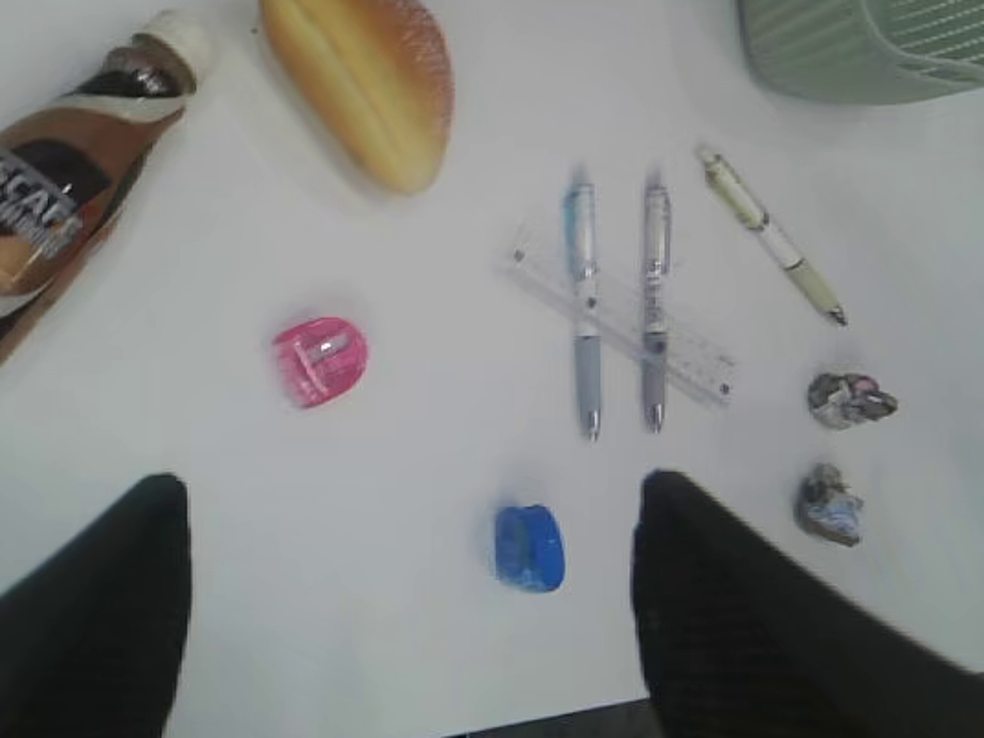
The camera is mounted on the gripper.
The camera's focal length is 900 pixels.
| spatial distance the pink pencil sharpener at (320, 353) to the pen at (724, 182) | 11 inches |
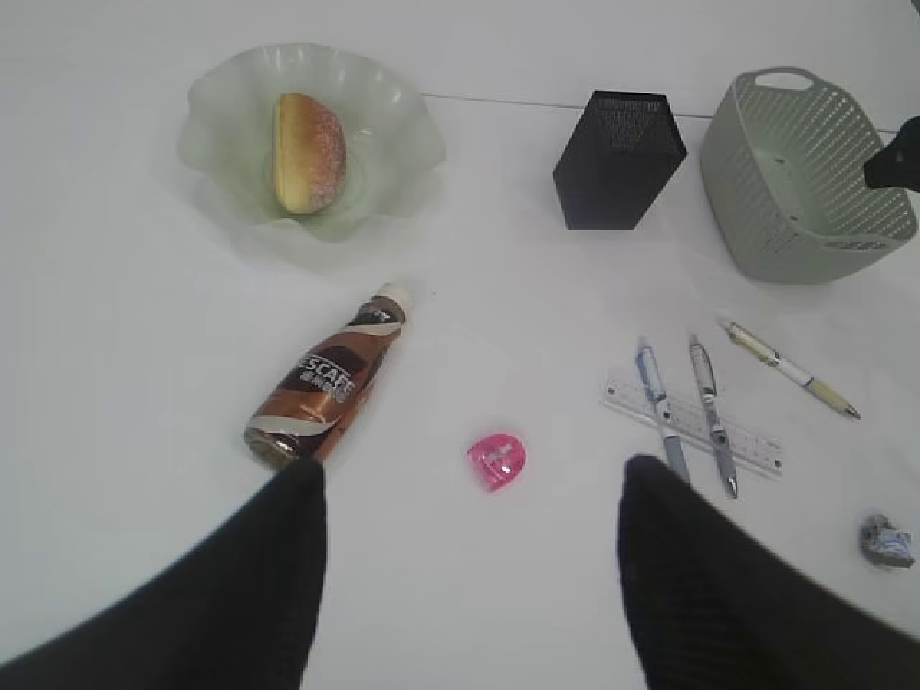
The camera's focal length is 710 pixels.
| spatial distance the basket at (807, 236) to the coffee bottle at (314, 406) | 17 inches |
